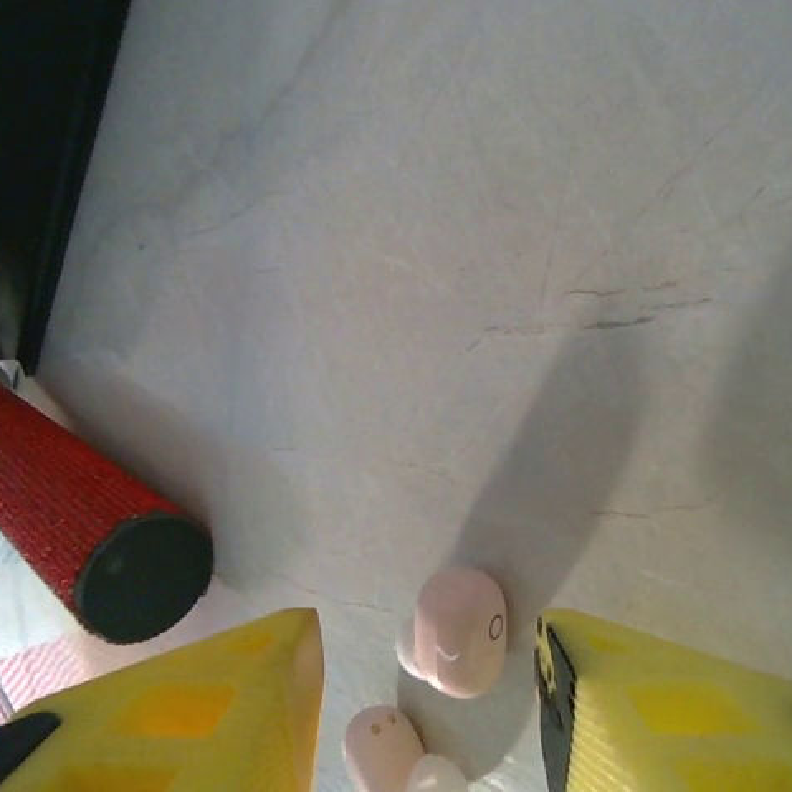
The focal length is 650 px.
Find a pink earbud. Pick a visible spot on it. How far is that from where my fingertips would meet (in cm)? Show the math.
Where the fingertips would meet: pixel (427, 642), depth ≈ 9.3 cm
Pink earbud: pixel (452, 650), depth ≈ 10.6 cm
Forward = object depth − fingertip depth = 10.6 − 9.3 = 1.3 cm
Right of the fingertips ≈ 0.4 cm
Down from the fingertips ≈ 0.6 cm
Distance = √(forward² + right² + down²) = √(1.3² + 0.4² + 0.6²) = 1.5 cm
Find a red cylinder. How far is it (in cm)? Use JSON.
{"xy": [121, 556], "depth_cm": 17.0}
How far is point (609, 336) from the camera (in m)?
0.09
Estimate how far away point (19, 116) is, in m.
0.19
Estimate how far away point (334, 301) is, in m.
0.13
